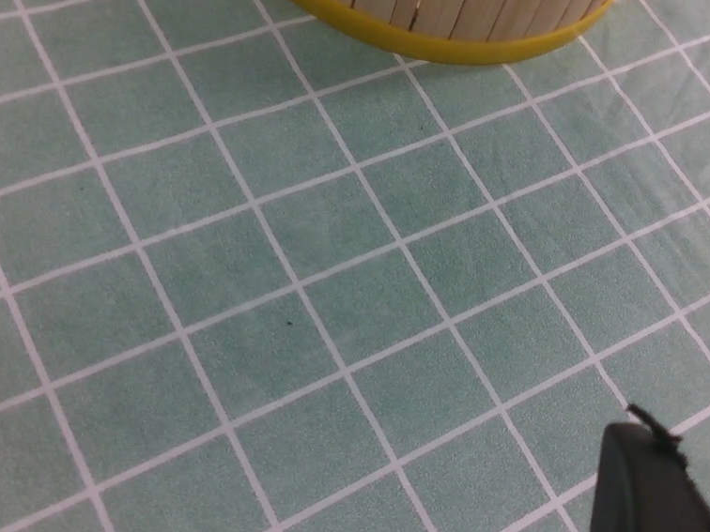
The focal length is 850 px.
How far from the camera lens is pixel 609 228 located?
14.86 inches

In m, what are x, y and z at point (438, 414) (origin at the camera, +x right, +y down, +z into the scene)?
(0.032, 0.057, 0.323)

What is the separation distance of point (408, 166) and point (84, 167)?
0.134 meters

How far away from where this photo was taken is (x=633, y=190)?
0.390 m

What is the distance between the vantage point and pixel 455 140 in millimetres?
383

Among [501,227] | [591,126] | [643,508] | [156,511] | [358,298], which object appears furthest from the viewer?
[591,126]

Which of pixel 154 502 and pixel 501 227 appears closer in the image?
pixel 154 502

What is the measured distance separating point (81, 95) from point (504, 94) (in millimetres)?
190

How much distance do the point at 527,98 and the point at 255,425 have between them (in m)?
0.204

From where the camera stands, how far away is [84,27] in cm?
37.2

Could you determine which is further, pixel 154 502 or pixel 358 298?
pixel 358 298

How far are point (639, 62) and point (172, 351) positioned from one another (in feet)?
0.901

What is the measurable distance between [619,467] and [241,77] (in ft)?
1.002

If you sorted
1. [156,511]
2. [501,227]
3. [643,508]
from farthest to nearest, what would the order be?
[501,227]
[156,511]
[643,508]

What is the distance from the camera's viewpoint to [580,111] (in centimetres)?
40.5

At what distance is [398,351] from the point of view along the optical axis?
0.331m

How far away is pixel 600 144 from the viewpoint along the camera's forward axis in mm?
398

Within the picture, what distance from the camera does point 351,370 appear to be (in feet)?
1.064

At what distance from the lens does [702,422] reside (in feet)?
1.125

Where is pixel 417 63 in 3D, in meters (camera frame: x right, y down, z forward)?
(0.029, -0.096, 0.399)

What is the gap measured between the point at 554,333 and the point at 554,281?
0.024 metres

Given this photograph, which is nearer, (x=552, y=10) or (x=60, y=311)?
(x=60, y=311)

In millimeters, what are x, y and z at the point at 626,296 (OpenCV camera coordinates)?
(117, 13, 363)
